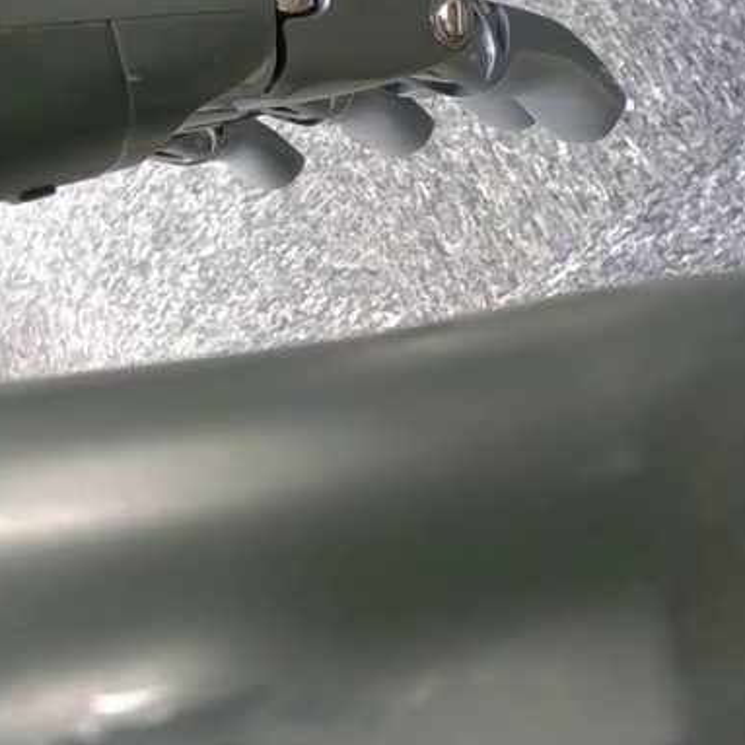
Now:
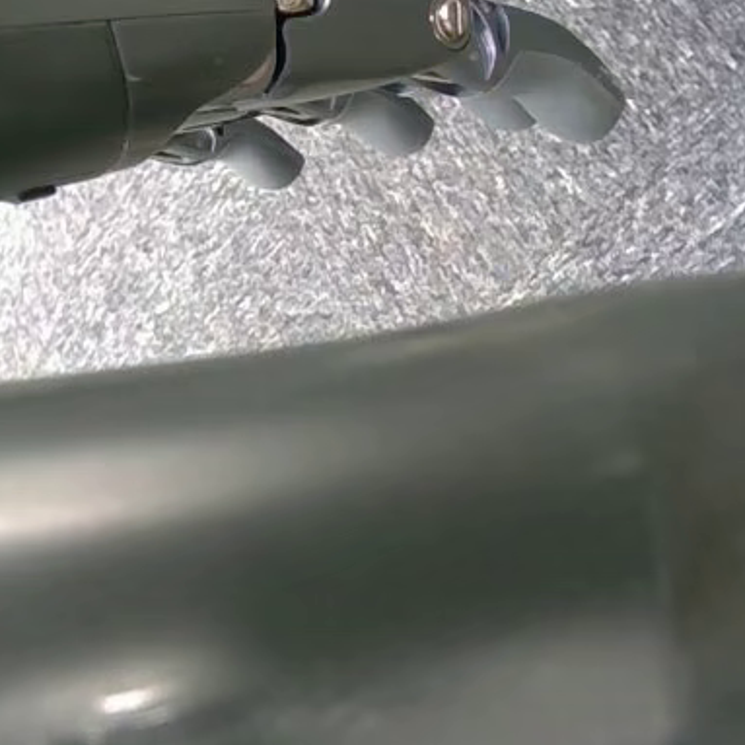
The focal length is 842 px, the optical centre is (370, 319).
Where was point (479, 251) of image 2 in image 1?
[535, 218]
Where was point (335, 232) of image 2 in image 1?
[388, 187]
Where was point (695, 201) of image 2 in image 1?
out of view
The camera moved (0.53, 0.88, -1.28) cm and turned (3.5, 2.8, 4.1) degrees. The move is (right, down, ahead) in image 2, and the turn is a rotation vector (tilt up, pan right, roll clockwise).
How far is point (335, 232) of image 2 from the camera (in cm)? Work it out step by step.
Match in image 1: (388, 187)
Lens distortion: small
With the camera's turn undone = (388, 187) rotated by (-3.5, -2.8, -4.1) degrees = (339, 240)
Parallax in y = 240 − 232 = 8 px, too small to triangulate
Estimated depth ≈ 91.3 cm
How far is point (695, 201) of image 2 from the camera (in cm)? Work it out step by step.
Match in image 1: out of view, so can't triangulate
Estimated depth ≈ 62.8 cm
